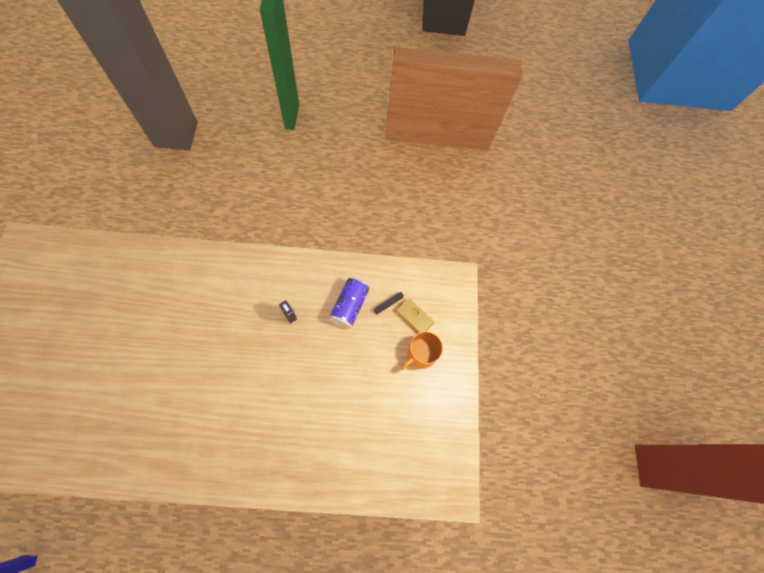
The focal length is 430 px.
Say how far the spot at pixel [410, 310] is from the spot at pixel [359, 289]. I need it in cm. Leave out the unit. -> 15
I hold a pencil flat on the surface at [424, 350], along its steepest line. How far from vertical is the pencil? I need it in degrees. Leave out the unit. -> 90
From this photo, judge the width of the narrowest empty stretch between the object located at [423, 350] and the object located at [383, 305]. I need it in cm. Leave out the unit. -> 11
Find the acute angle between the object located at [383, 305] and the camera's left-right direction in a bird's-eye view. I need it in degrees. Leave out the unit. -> 35
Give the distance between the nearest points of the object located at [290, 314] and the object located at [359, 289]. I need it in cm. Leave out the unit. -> 8
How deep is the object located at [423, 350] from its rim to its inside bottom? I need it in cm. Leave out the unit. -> 7
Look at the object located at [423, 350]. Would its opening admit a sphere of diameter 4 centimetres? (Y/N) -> Y.
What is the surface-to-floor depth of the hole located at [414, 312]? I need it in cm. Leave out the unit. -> 1
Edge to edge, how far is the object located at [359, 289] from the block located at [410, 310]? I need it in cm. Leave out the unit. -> 9
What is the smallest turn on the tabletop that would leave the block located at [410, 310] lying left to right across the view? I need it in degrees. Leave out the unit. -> 45
